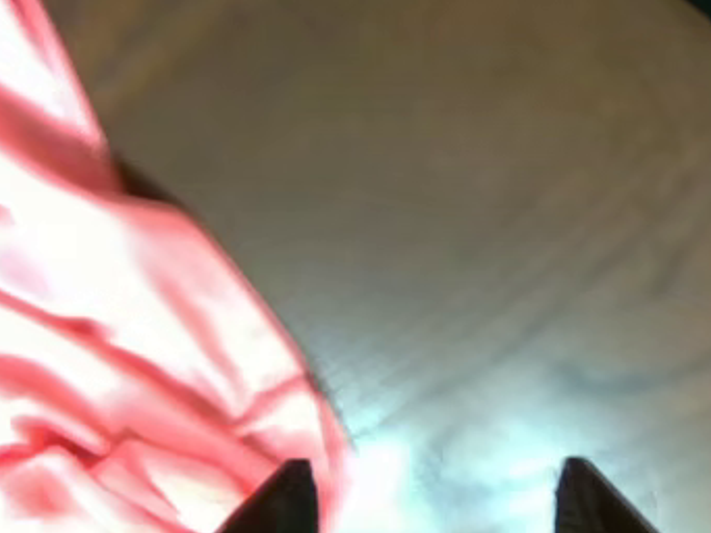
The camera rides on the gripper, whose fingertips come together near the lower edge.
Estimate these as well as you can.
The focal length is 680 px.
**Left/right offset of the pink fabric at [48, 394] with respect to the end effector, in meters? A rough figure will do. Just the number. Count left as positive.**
+0.15

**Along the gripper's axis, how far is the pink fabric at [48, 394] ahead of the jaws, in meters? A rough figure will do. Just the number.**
0.15

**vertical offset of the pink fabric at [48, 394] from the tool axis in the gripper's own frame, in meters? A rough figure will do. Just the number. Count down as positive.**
+0.09

